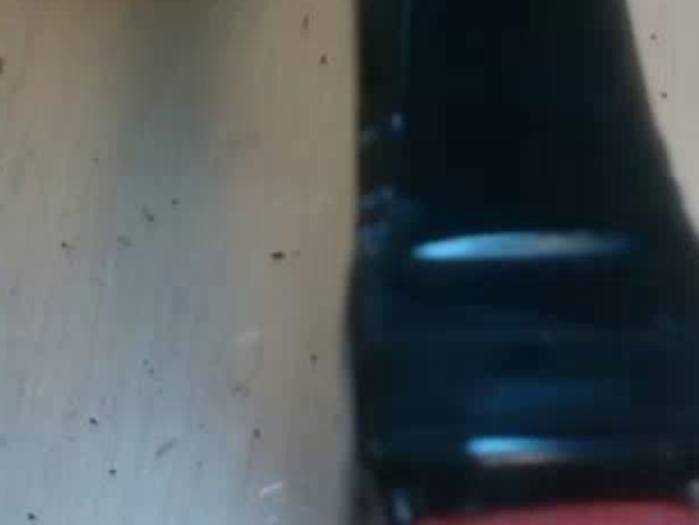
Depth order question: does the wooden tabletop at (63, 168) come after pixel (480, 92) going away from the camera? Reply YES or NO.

YES

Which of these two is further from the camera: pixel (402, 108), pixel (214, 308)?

Pixel (214, 308)

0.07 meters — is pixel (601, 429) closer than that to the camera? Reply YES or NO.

NO

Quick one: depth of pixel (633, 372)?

0.086 meters

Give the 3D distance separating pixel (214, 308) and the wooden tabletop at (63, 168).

0.048 meters

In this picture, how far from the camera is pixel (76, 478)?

0.284 meters

